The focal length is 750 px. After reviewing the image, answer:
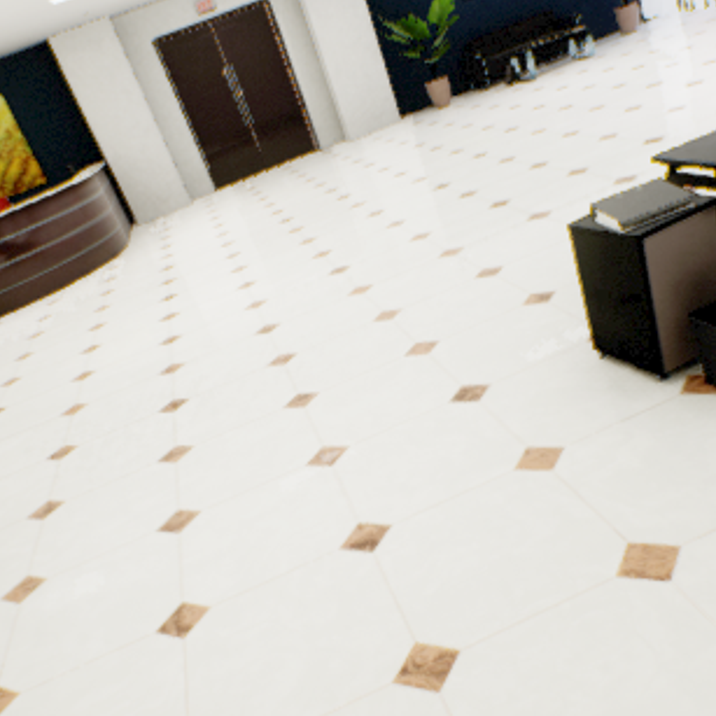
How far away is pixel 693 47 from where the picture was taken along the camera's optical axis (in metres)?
10.3

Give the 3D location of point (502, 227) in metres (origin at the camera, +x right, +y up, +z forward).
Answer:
(1.13, 0.98, 5.89)

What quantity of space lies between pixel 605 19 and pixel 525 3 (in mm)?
1658

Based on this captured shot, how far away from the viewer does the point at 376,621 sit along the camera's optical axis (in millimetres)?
2375

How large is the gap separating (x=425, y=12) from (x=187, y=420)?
11516 mm

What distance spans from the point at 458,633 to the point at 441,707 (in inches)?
10.8

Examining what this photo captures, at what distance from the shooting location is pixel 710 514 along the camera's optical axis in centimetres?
230

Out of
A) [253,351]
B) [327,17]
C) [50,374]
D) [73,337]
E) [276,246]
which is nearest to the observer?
[253,351]

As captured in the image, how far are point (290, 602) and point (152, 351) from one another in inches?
153

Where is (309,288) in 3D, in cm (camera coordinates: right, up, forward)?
(-39, 54, 622)

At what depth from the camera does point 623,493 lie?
8.32 ft

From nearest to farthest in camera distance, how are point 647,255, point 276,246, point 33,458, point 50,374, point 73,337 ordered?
point 647,255
point 33,458
point 50,374
point 73,337
point 276,246

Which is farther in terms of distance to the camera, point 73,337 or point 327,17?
point 327,17

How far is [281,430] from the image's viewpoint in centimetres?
395

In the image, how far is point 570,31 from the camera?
42.1 feet

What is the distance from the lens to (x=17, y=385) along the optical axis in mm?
6565

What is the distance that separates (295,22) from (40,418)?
10.0 metres

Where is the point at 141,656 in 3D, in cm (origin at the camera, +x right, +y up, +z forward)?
(-78, -109, 263)

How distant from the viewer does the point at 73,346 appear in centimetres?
716

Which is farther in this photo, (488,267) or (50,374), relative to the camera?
(50,374)

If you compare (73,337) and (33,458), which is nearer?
(33,458)

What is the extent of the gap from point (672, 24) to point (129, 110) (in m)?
9.22

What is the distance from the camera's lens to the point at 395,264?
5976mm
